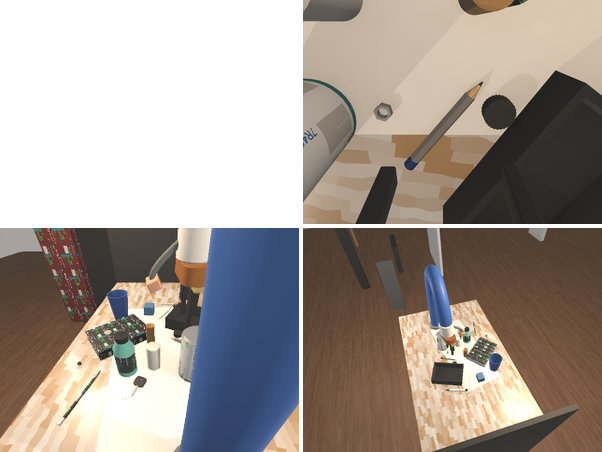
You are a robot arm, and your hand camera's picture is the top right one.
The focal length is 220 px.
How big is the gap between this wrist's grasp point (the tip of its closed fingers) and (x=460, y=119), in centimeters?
8.4

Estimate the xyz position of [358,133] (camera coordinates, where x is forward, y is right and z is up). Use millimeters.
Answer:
(196, -82, -19)

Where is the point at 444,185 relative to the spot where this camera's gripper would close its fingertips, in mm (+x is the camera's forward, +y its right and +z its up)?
(106, -7, -42)

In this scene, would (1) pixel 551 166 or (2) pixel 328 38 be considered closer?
(2) pixel 328 38

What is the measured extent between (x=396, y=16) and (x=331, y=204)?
0.19m

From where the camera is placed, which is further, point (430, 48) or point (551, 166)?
point (551, 166)

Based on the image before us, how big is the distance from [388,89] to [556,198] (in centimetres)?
19.9

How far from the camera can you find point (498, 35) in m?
0.17

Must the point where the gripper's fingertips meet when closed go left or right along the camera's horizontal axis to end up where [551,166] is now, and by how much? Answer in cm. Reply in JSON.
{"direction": "right", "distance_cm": 9.8}

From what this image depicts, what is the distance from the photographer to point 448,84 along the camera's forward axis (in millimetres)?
184

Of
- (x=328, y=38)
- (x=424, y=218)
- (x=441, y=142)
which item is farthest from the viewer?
(x=424, y=218)

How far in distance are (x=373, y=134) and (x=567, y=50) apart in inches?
6.96

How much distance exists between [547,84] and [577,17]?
0.05 meters

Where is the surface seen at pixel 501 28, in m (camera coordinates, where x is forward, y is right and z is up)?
(0.169, 0.037, 0.064)

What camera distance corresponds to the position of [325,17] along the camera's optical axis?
0.12 meters

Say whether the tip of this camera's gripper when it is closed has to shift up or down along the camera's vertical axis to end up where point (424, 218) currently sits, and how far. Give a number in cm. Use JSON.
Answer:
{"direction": "down", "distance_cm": 8.2}

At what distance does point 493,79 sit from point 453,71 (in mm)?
34

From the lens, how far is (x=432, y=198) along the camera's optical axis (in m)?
0.23

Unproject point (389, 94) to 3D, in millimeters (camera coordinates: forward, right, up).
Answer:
(184, -52, 14)

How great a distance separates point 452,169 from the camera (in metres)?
0.22

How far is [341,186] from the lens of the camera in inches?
8.53

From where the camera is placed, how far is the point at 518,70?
182mm

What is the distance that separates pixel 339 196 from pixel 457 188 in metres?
0.12

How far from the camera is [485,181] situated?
0.19 m

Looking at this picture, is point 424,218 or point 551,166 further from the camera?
point 424,218

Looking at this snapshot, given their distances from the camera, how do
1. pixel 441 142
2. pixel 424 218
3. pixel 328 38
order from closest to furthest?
pixel 328 38 → pixel 441 142 → pixel 424 218

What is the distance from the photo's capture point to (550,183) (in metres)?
0.22
